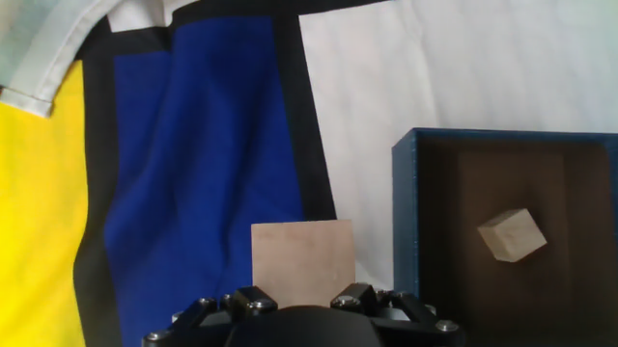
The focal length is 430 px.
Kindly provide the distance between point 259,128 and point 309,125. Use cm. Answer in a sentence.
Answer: The real-world distance between point 259,128 and point 309,125 is approximately 4.3 centimetres.
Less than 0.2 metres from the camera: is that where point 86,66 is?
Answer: no
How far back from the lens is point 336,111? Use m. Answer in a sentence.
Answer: Point 336,111 is at a depth of 0.373 metres.
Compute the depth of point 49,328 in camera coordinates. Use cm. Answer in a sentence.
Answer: The z-distance from the camera to point 49,328 is 34.2 centimetres.
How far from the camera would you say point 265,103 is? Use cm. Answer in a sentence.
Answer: The camera sees point 265,103 at a depth of 37.0 centimetres.
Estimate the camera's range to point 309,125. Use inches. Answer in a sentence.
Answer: Along the camera's viewing axis, point 309,125 is 14.6 inches out.
